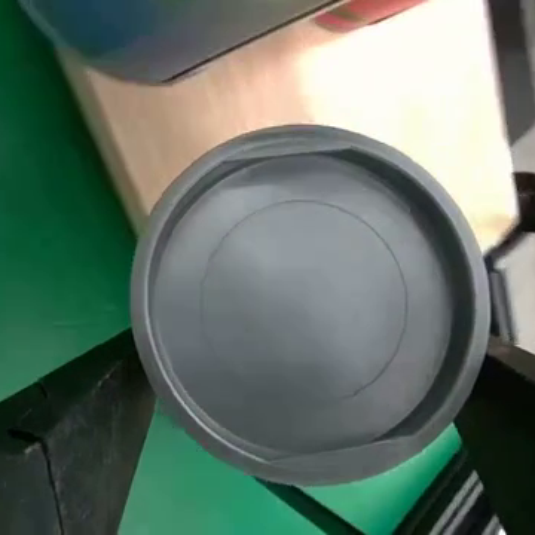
[request] In the left-right direction, how far is the can seen at (311, 303) from the fingers (inches)?
[reply] 0.1 in left.
[request] Does the hand have to go higher or lower in its camera image to point at the can seen at (311, 303)?
[reply] Up.
